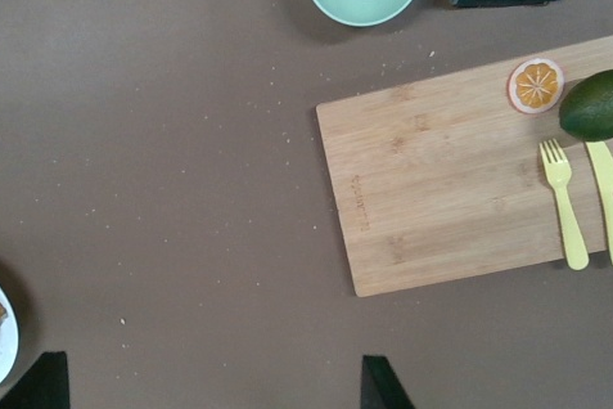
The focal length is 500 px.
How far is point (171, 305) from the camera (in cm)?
64.9
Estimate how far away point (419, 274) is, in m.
0.594
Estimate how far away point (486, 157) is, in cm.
55.6
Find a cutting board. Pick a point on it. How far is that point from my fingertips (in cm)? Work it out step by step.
Where the fingertips would meet: pixel (219, 367), depth ≈ 16.4 cm
Cutting board: pixel (445, 197), depth ≈ 57.0 cm
Ahead = object depth − fingertip depth = 57.0 − 16.4 = 40.6 cm
Right of the fingertips ≈ 23.2 cm
Down from the fingertips ≈ -4.7 cm
Distance = √(ahead² + right² + down²) = √(40.6² + 23.2² + (-4.7)²) = 47.0 cm
